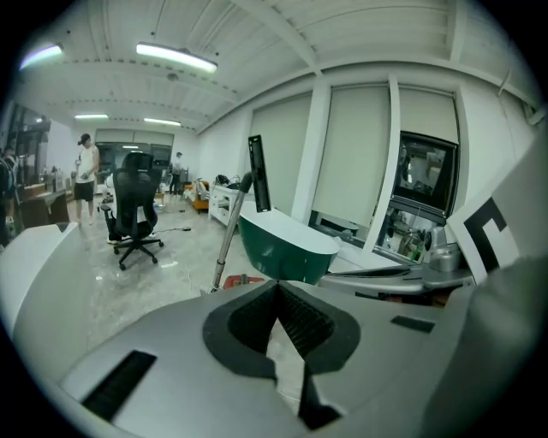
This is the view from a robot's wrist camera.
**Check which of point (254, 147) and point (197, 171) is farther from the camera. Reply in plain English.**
Looks like point (197, 171).

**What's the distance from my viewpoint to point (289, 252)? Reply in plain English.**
Around 1.11 m.

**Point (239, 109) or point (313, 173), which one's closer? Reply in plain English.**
Pretty sure it's point (313, 173).

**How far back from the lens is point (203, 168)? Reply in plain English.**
4.01 m or so.

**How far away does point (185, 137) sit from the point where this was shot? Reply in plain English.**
Approximately 3.97 m.

